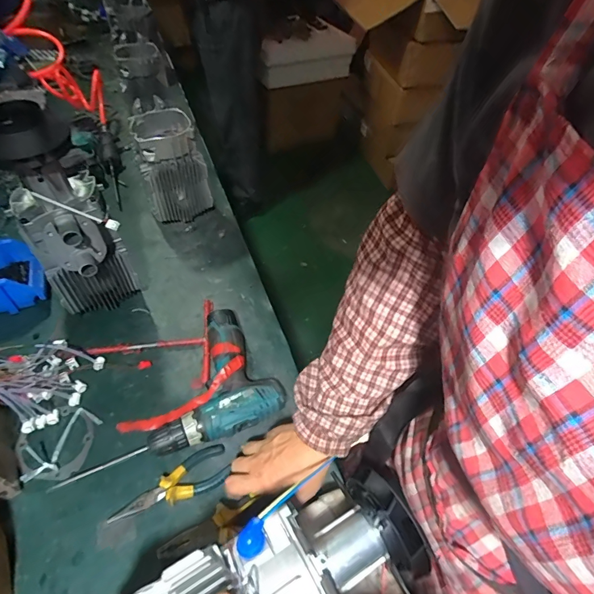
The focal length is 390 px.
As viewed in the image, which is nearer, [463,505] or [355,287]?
[463,505]

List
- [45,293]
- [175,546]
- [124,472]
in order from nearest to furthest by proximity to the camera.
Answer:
[175,546]
[124,472]
[45,293]

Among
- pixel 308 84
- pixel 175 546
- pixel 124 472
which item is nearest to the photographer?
pixel 175 546

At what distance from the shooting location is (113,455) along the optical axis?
1.766ft

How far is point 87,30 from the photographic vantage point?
1.684 m

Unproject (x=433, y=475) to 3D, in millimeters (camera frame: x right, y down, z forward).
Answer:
(106, 139, 301)

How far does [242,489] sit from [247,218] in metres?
1.641

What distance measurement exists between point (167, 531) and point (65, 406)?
0.239m

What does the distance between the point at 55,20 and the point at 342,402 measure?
201.6cm

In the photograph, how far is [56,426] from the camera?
0.558m

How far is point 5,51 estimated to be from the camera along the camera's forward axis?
137.5 cm

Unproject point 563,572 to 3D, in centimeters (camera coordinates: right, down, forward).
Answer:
(10.8, 11.1, 15.7)

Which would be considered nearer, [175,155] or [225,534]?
[225,534]

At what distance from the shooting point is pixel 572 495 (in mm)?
151

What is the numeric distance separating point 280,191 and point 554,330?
6.999 feet

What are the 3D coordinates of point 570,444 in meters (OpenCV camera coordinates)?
(0.102, 0.055, 0.145)

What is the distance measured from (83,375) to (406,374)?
50.5 centimetres

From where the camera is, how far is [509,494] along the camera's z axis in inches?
7.22

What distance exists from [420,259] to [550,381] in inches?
6.43

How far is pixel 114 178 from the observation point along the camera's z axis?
3.115 ft

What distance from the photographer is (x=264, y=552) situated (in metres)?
0.328

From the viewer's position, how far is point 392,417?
39.0 cm

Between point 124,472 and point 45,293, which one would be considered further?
point 45,293
